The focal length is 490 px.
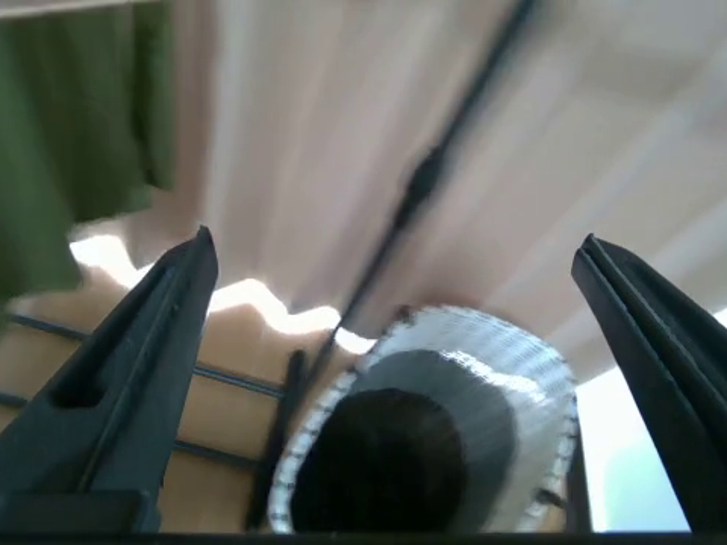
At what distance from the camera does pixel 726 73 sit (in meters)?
0.608

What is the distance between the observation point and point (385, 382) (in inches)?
37.47

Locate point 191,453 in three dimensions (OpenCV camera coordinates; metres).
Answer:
(-0.324, 0.342, 0.922)

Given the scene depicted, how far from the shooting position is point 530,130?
69.6 cm

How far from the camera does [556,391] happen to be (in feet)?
2.584

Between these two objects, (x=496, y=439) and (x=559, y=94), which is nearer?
(x=559, y=94)

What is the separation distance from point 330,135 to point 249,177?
17.2 centimetres

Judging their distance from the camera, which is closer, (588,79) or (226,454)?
(588,79)

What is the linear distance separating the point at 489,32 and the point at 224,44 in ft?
1.061

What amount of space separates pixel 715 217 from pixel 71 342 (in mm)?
1144

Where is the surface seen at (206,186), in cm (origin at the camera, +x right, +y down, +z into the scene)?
(-26.8, -14.6, 84.2)

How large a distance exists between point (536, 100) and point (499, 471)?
60.6 cm

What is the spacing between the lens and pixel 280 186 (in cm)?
82.9

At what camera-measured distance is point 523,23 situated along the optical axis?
22.16 inches

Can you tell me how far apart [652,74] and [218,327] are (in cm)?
88.3

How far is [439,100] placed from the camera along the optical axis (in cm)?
66.1

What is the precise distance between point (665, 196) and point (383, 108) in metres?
0.479

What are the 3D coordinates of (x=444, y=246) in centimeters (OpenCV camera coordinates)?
(15.2, -4.9, 92.5)

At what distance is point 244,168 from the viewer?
794mm

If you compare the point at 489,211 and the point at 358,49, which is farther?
the point at 489,211

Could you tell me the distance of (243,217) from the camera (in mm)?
902
